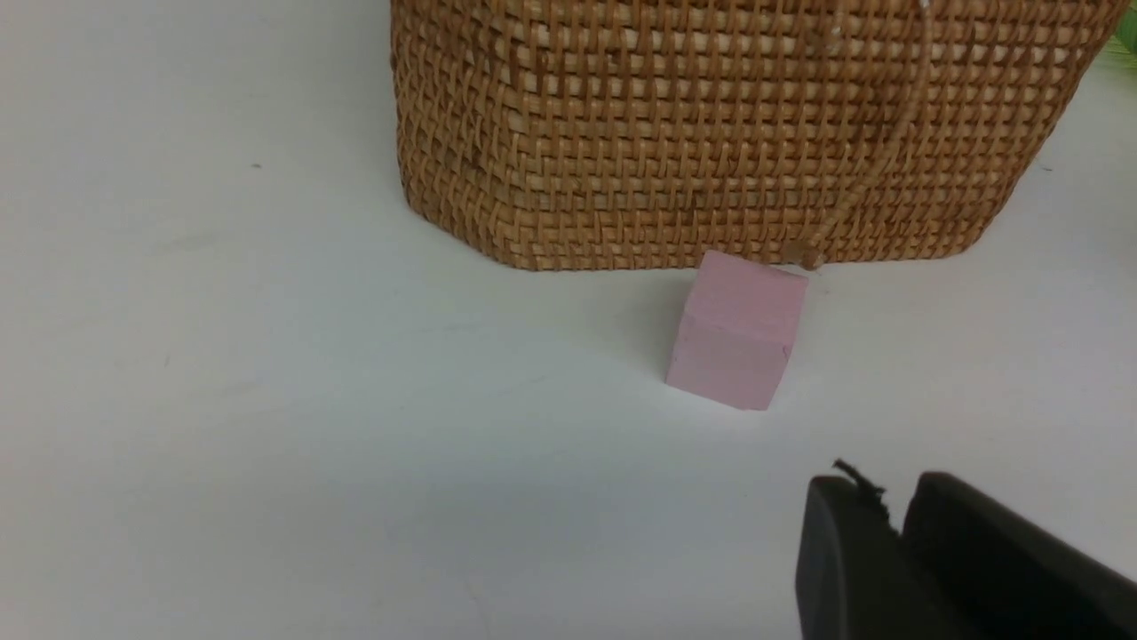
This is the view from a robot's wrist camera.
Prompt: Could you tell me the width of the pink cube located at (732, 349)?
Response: 3.4 cm or so.

